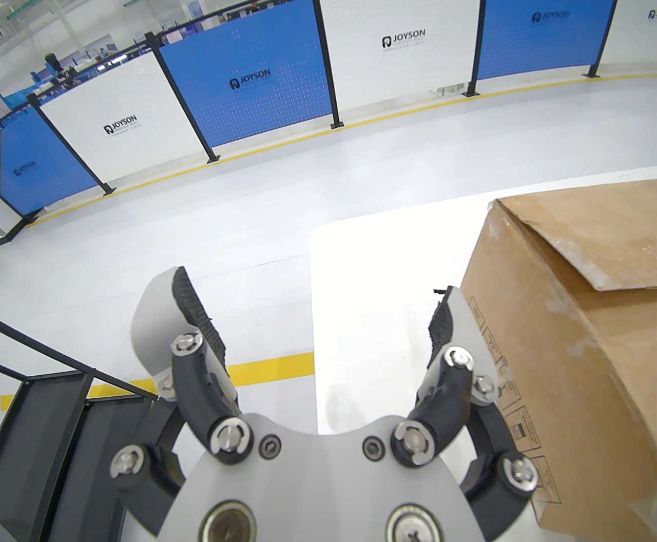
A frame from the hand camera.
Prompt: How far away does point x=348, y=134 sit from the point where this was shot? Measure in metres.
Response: 2.42 m.

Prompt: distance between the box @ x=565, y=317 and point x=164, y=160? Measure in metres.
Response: About 3.42 m apart.

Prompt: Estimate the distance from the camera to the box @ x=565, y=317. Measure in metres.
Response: It's roughly 0.14 m from the lens.

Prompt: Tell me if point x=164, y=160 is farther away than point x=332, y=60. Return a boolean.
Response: True

